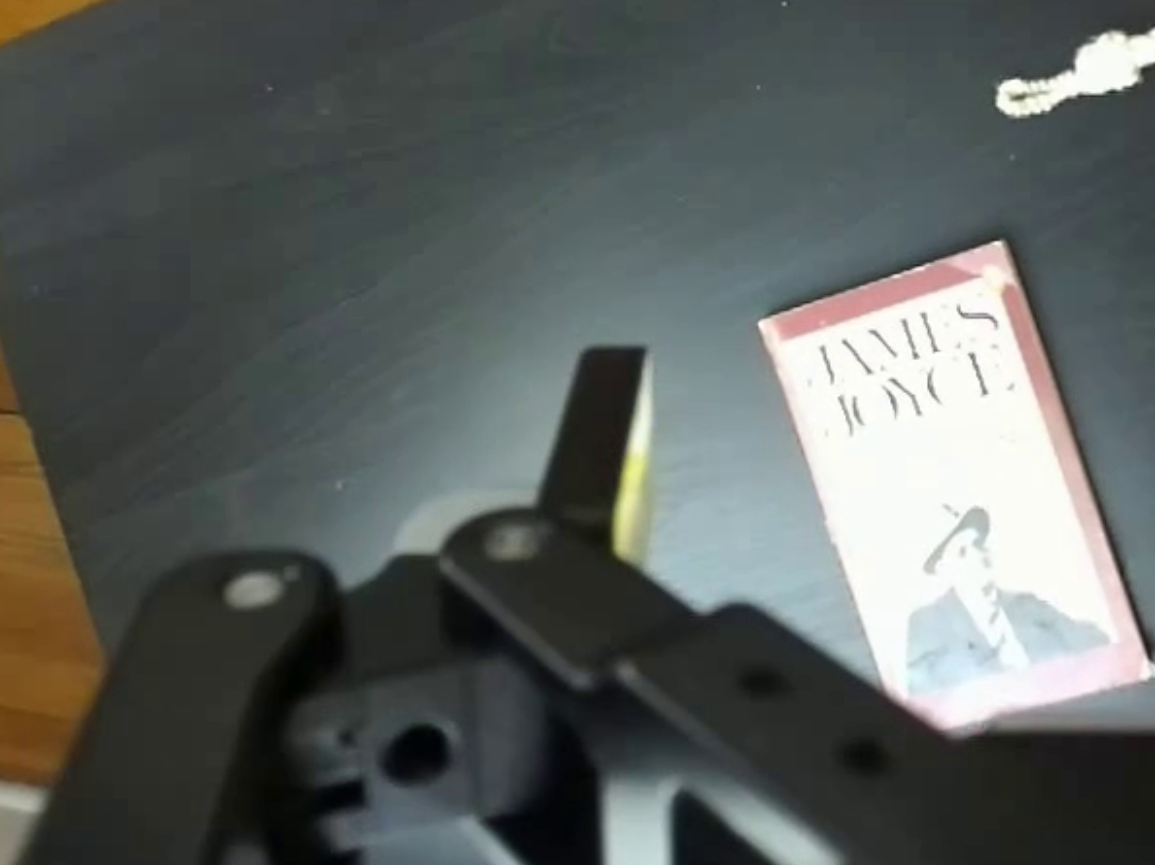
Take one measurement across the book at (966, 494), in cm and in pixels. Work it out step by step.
Actual size ~ 10.8 cm
Endpoints: (833, 540), (1080, 455)
Size in the image = sqrt((1080 - 833)**2 + (540 - 455)**2) = 261 px
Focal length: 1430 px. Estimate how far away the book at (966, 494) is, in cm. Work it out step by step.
Distance from the camera = focal length * actual size / size in the image = 1430 * 10.8 / 261 = 59.2 cm
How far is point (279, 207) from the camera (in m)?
0.655
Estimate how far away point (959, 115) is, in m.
0.578
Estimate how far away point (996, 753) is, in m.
0.086
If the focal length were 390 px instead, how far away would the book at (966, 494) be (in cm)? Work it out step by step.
Distance from the camera = focal length * actual size / size in the image = 390 * 10.8 / 261 = 16.1 cm
